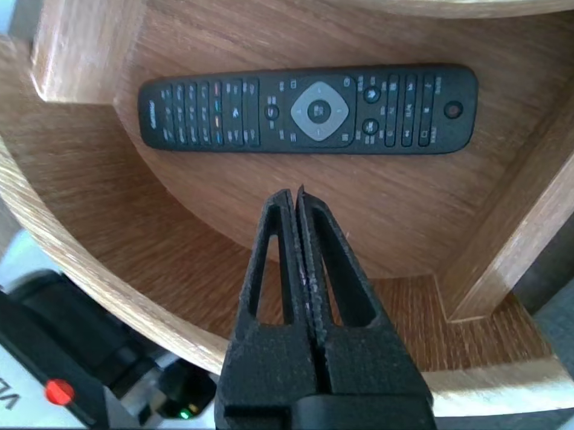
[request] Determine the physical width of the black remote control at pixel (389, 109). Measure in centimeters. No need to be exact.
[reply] approximately 5 cm
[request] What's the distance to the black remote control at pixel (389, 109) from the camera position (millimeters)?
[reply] approximately 215 mm
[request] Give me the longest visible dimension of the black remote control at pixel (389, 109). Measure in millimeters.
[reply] approximately 211 mm
